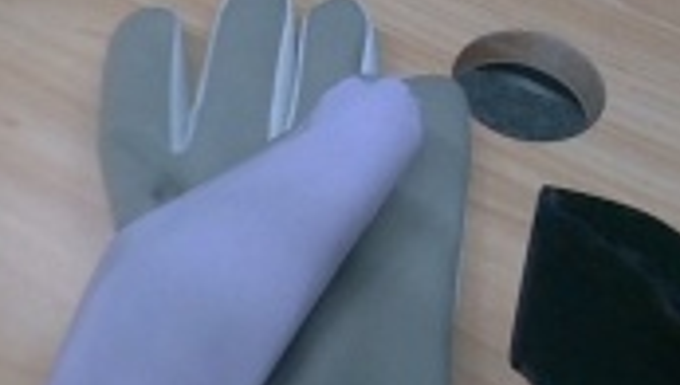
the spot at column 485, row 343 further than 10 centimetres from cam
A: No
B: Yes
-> B: Yes
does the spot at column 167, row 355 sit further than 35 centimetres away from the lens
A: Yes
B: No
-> B: No
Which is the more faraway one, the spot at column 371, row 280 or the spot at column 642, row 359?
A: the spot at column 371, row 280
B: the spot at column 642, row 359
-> A: the spot at column 371, row 280
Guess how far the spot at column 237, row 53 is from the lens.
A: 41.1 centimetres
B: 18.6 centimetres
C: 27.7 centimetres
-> C: 27.7 centimetres
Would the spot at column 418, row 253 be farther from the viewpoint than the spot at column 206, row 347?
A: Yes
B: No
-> A: Yes
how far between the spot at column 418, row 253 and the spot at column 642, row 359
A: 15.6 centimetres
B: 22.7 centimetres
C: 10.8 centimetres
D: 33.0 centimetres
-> A: 15.6 centimetres
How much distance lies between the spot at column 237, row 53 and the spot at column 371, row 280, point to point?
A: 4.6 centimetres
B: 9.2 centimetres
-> B: 9.2 centimetres
